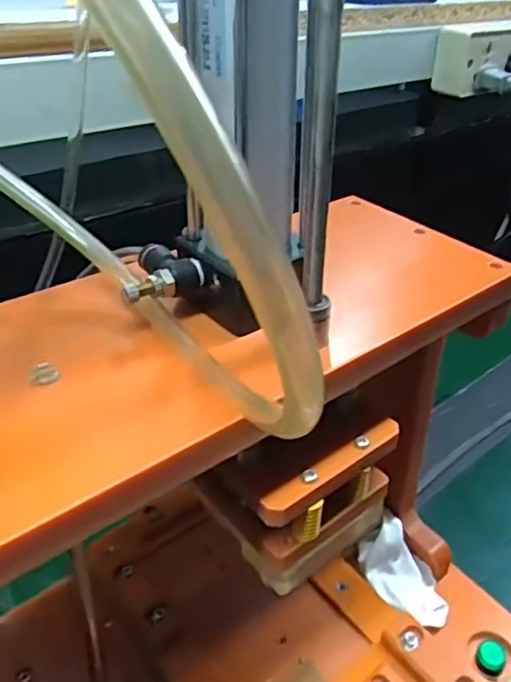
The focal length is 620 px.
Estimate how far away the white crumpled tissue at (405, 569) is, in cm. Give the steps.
Opposite edges: (380, 523), (443, 626)
Actual size ≈ 7.7 cm
Apparent size = √((443 - 380)² + (626 - 523)²) = 121 px
Distance from the camera = focal length × actual size / apparent size = 620 × 7.7 / 121 = 39.5 cm
